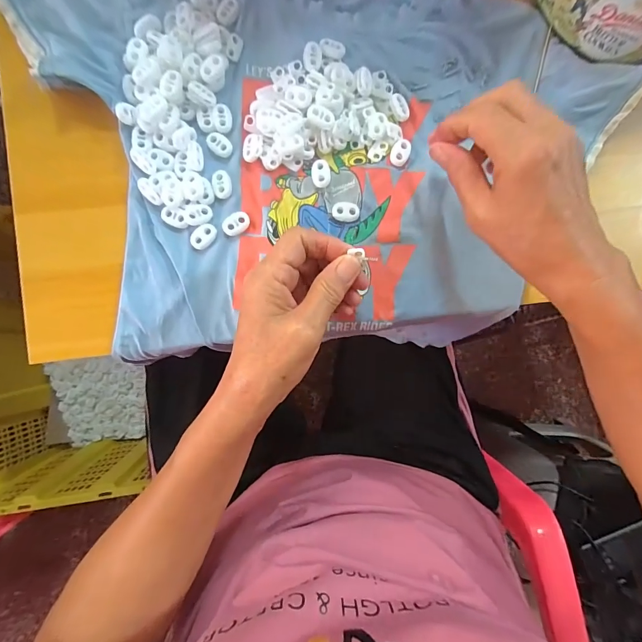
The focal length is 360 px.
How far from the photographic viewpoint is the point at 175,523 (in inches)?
9.63

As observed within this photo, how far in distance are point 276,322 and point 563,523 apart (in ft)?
1.87

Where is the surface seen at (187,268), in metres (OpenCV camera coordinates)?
(-0.107, -0.042, 0.286)

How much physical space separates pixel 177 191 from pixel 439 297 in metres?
0.23

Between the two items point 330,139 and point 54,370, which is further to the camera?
point 54,370

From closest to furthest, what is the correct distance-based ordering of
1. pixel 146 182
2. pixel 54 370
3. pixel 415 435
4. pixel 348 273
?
1. pixel 348 273
2. pixel 146 182
3. pixel 415 435
4. pixel 54 370

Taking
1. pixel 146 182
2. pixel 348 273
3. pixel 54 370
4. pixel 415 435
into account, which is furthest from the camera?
pixel 54 370

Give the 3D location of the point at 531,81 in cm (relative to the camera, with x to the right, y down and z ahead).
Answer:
(18.3, -20.8, 31.0)

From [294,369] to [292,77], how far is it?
0.784ft

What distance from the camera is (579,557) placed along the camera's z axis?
0.50 m

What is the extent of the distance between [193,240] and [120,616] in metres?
0.26

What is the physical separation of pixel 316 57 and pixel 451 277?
0.697 feet

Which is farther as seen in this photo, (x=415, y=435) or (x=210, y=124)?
(x=415, y=435)

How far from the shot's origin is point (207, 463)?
0.784ft

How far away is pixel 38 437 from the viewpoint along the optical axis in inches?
27.84

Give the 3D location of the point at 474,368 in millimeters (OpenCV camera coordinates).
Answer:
(363, 113, 843)

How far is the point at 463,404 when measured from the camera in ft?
1.46

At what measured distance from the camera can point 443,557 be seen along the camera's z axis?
0.914 ft

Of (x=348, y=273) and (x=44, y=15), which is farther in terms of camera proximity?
(x=44, y=15)

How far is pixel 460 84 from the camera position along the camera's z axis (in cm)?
30.7

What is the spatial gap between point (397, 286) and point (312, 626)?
0.24 metres

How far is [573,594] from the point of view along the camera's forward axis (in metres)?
0.34

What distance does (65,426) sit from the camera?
2.476ft
